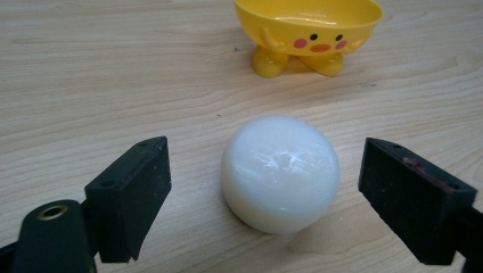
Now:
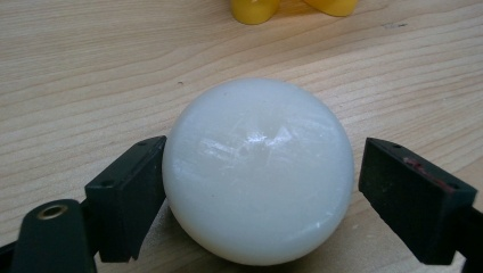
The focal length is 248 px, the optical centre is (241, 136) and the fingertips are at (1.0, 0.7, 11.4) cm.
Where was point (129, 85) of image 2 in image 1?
[182, 115]
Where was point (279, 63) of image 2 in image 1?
[287, 106]
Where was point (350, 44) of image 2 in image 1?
[337, 96]
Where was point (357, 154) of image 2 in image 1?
[342, 170]
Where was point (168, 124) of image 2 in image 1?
[211, 143]
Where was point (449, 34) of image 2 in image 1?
[405, 94]
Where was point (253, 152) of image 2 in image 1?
[281, 158]
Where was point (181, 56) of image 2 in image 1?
[218, 96]
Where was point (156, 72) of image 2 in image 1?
[201, 106]
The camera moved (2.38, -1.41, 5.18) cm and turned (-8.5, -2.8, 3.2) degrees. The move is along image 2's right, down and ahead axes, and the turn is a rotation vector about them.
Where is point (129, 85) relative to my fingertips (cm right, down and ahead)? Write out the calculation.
Same point in image 1: (182, 115)
Lens distortion: small
With the camera's turn undone = (182, 115) rotated by (8.5, 2.8, -3.2) degrees = (191, 81)
Parallax in x = 191 - 129 = 62 px
Pixels from centre = 191 - 241 = -50 px
Depth = (focal length * move right - pixels from centre * move ahead) / parallax = (248 * 2.38 - (-50) * 5.18) / 62 = (590.24 - (-259)) / 62 = 849.24 / 62 = 13.7 cm
Right of the camera = (x - centre x) * depth / focal length = (129 - 241) * 13.7 / 248 = -6.2 cm
Down from the camera = (y - centre y) * depth / focal length = (85 - 136) * 13.7 / 248 = -2.8 cm
Offset = (right, down, depth) - fingertips = (-6.2, -2.8, 13.7) - (1.0, 0.7, 11.4) = (-7.2, -3.5, 2.3) cm
Between the fingers? no
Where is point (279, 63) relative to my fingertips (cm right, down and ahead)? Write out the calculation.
Same point in image 1: (287, 106)
Lens distortion: small
With the camera's turn undone = (287, 106) rotated by (8.5, 2.8, -3.2) degrees = (298, 64)
Parallax in x = 298 - 279 = 19 px
Pixels from centre = 298 - 241 = 57 px
Depth = (focal length * move right - pixels from centre * move ahead) / parallax = (248 * 2.38 - 57 * 5.18) / 19 = (590.24 - 295.26) / 19 = 294.98 / 19 = 15.5 cm
Right of the camera = (x - centre x) * depth / focal length = (279 - 241) * 15.5 / 248 = 2.4 cm
Down from the camera = (y - centre y) * depth / focal length = (63 - 136) * 15.5 / 248 = -4.6 cm
Offset = (right, down, depth) - fingertips = (2.4, -4.6, 15.5) - (1.0, 0.7, 11.4) = (1.4, -5.3, 4.1) cm
Between the fingers? no
